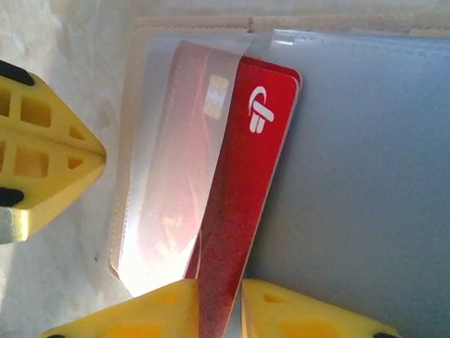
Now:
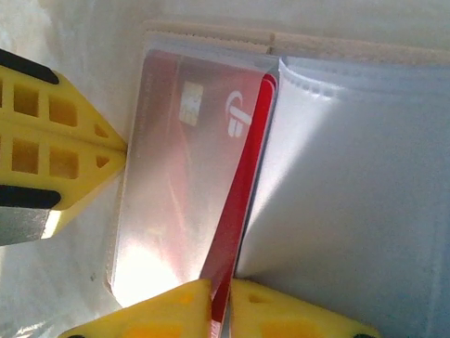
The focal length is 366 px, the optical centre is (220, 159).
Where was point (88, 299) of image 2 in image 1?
[92, 280]
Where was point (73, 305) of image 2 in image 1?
[78, 290]
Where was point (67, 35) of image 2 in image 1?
[75, 35]
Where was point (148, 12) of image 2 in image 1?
[148, 4]
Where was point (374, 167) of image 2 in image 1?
[340, 111]
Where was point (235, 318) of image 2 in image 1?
on the gripper
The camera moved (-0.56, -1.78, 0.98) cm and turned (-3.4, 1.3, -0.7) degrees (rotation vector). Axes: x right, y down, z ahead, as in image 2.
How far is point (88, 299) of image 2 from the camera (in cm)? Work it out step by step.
Same point in image 1: (92, 280)
Lens distortion: small
With the camera's turn undone = (92, 280) rotated by (3.4, -1.3, 0.7) degrees = (84, 256)
Disparity in y = 256 - 299 = -43 px
Pixels from centre = 256 - 159 = 97 px
Depth = (focal length * move down - pixels from centre * move ahead) / disparity = (366 * (-1.78) - 97 * 0.98) / (-43) = (-651.48 - 95.06) / (-43) = -746.54 / (-43) = 17.4 cm
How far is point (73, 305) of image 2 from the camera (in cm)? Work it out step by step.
Same point in image 1: (78, 290)
Lens distortion: small
With the camera's turn undone = (78, 290) rotated by (3.4, -1.3, 0.7) degrees = (70, 265)
Disparity in y = 265 - 305 = -40 px
Pixels from centre = 265 - 159 = 106 px
Depth = (focal length * move down - pixels from centre * move ahead) / disparity = (366 * (-1.78) - 106 * 0.98) / (-40) = (-651.48 - 103.88) / (-40) = -755.36 / (-40) = 18.9 cm
